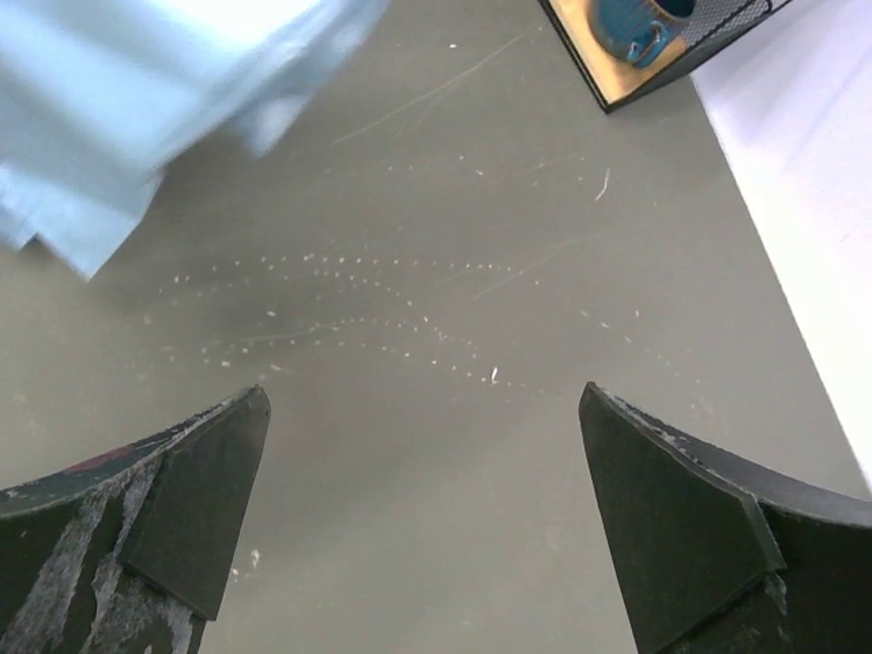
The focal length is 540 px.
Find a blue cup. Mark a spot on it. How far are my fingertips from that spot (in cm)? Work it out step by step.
Where the fingertips would meet: at (422, 404), depth ≈ 14.9 cm
Blue cup: at (634, 30), depth ≈ 46.8 cm
Forward = object depth - fingertip depth = 46.8 - 14.9 = 31.9 cm
Right of the fingertips ≈ 17.9 cm
Down from the fingertips ≈ -28.7 cm
Straight-line distance = sqrt(forward^2 + right^2 + down^2) = sqrt(31.9^2 + 17.9^2 + (-28.7)^2) = 46.5 cm
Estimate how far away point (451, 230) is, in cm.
40.1
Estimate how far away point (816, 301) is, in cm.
59.2
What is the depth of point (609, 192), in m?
0.486
